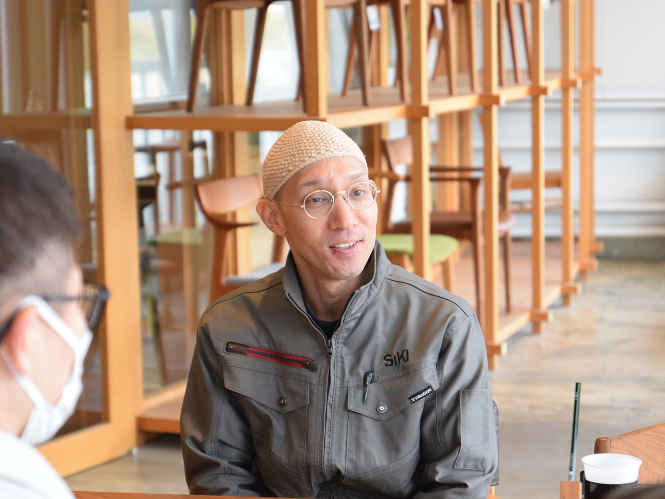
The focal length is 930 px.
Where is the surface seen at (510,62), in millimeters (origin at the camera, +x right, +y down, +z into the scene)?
(1642, -1719, 8585)

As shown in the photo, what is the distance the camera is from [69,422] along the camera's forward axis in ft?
11.9

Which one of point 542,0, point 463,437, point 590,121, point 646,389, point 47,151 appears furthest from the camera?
point 590,121

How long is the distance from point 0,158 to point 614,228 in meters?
8.01

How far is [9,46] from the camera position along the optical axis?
330 centimetres

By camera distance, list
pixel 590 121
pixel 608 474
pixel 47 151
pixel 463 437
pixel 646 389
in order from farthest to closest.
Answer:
1. pixel 590 121
2. pixel 646 389
3. pixel 47 151
4. pixel 463 437
5. pixel 608 474

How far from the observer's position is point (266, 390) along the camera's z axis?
1.74m

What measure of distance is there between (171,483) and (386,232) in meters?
2.55

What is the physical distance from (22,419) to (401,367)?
0.98 meters

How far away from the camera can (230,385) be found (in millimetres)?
1749

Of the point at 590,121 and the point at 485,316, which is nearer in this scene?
the point at 485,316

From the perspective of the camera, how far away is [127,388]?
12.4 feet

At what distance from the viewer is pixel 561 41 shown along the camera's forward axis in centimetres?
763

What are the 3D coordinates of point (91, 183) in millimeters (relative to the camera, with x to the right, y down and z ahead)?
(-920, -253, 3617)

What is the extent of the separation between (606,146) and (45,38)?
5813mm

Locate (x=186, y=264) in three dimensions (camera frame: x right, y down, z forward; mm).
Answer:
(-666, 69, 4299)

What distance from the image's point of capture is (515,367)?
501cm

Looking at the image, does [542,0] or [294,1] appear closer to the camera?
[294,1]

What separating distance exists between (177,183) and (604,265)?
490cm

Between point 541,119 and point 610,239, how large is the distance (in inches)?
128

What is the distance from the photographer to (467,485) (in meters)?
1.65

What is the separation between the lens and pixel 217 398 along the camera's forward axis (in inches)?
70.0

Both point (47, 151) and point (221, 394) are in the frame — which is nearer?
point (221, 394)
